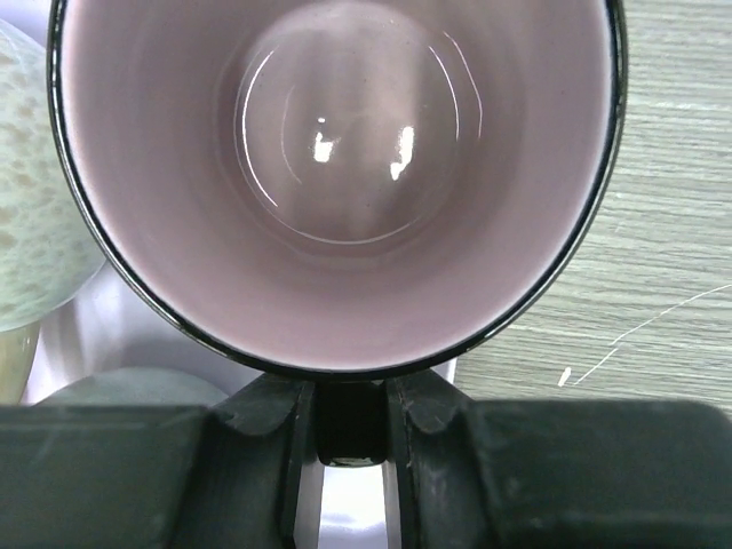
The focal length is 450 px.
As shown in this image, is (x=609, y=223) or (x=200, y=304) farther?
(x=609, y=223)

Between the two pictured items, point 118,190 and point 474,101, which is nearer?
point 118,190

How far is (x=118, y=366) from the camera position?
0.610 feet

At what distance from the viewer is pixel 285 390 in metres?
0.09

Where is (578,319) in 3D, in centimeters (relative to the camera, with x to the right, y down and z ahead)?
(8.4, 1.5, 17.2)

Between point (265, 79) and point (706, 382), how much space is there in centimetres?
20.0

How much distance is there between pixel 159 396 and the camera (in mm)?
145

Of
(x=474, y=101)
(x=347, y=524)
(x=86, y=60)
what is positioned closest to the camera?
(x=86, y=60)

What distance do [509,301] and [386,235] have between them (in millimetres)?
68

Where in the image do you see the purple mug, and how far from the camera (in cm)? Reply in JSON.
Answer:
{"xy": [344, 172], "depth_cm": 14.8}

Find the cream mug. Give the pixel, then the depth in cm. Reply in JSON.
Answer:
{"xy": [23, 196], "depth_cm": 10.3}

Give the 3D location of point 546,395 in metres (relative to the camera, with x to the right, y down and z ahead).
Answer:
(0.076, 0.047, 0.182)

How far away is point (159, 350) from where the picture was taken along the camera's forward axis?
0.600ft

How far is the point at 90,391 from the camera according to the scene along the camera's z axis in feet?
0.47

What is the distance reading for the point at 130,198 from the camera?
9.0 centimetres

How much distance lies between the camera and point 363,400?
0.10 m

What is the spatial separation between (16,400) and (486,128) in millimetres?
179

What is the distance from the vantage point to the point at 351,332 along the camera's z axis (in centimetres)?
9.4
